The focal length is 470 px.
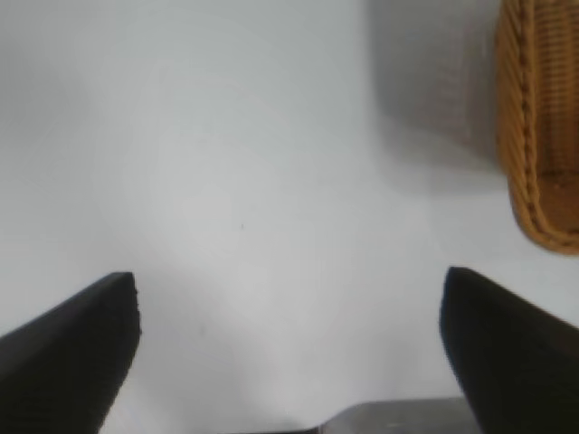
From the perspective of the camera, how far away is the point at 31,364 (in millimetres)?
76

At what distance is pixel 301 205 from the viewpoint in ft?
1.183

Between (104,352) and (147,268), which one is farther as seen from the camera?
(147,268)

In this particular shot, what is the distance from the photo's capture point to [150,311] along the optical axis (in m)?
0.378

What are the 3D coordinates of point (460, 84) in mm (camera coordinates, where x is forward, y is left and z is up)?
(344, -120, 88)

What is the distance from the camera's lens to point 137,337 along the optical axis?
0.124 m

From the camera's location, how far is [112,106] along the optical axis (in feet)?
1.118

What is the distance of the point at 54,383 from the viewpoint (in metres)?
0.084

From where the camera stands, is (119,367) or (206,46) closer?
(119,367)

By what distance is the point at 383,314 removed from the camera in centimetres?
38.4

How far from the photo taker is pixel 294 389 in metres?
0.400

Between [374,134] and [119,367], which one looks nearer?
[119,367]

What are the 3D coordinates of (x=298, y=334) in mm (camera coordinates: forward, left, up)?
(386, -3, -106)

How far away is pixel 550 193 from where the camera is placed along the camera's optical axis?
1.090ft

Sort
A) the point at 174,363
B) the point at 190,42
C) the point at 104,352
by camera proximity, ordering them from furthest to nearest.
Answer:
the point at 174,363 > the point at 190,42 > the point at 104,352

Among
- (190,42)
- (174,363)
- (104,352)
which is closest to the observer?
(104,352)

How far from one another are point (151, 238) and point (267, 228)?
0.090 metres

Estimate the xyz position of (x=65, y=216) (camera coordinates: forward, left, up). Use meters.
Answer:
(0.358, 0.174, -0.009)

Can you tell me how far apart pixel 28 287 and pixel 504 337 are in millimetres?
376

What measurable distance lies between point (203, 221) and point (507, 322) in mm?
292

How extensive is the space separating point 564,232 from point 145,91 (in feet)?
0.951

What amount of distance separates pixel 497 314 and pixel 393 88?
271 millimetres

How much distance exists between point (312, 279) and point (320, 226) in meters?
0.045
